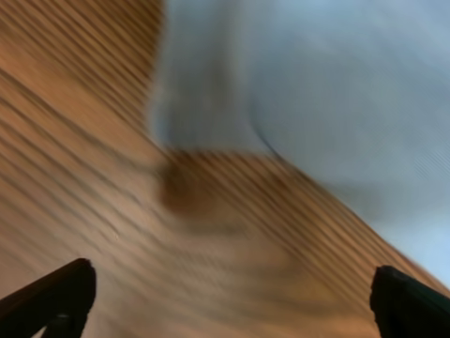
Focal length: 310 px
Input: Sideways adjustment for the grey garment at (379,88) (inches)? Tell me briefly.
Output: Should be 2.2 inches to the right.
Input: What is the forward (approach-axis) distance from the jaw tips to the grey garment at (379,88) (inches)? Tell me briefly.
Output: About 1.8 inches.
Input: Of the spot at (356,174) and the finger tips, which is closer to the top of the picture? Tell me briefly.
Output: The spot at (356,174) is nearer the top of the picture than the finger tips.
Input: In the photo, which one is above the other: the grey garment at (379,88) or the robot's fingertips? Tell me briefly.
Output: In the photo, the grey garment at (379,88) is above the robot's fingertips.
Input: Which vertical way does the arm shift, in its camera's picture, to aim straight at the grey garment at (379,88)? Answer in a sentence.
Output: It has to go up to point at the grey garment at (379,88).
